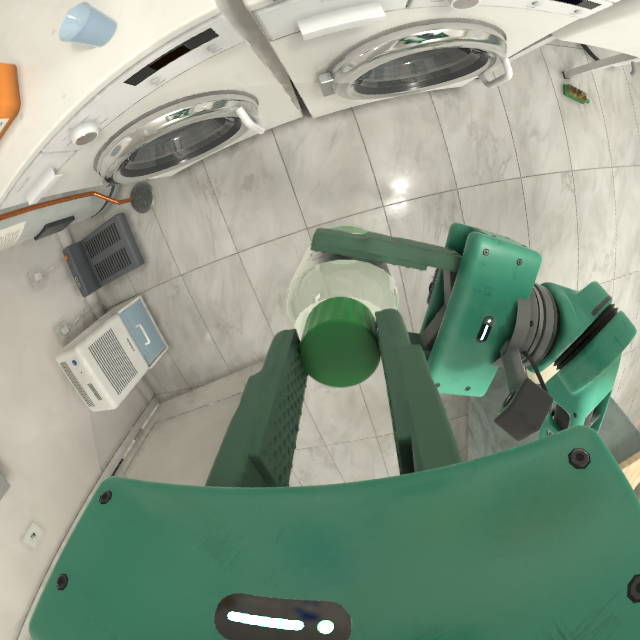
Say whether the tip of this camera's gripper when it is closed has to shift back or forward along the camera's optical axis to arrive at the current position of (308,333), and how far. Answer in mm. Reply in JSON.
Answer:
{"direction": "back", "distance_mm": 26}

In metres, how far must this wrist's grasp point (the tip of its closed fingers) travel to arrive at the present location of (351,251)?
0.050

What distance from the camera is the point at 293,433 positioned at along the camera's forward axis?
99 mm

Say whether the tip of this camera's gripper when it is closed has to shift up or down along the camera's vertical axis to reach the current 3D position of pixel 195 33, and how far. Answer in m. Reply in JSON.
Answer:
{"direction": "up", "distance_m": 0.375}

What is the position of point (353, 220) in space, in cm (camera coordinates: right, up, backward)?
(13.0, 38.7, -112.8)

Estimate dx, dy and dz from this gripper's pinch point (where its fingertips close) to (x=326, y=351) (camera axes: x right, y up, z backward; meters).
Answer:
(-0.007, -0.009, 0.023)

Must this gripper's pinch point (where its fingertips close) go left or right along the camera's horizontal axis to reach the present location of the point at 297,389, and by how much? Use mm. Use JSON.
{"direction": "left", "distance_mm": 19}

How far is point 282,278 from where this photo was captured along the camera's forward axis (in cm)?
126.1

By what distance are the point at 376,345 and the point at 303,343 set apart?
30mm

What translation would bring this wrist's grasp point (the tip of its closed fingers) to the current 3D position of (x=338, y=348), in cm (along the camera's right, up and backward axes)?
(-0.2, -0.8, 2.4)

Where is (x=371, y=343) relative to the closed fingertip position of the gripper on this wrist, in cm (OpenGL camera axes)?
(1.1, -0.6, 2.6)

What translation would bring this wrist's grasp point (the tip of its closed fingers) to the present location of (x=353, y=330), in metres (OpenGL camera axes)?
(0.003, 0.000, 0.028)

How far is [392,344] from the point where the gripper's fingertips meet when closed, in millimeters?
48

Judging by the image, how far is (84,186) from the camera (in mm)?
597

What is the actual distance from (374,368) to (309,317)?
0.038 meters

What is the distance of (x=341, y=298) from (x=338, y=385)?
3.9 centimetres

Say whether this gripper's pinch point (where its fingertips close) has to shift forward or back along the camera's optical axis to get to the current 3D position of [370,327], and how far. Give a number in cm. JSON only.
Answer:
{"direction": "back", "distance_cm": 2.6}

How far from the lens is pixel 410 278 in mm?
1216

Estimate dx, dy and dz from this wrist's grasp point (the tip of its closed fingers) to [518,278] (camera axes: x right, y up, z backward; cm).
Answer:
(10.9, 2.9, -0.7)

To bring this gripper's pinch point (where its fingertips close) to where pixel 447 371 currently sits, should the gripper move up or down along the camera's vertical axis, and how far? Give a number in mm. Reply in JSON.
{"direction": "down", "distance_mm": 30}
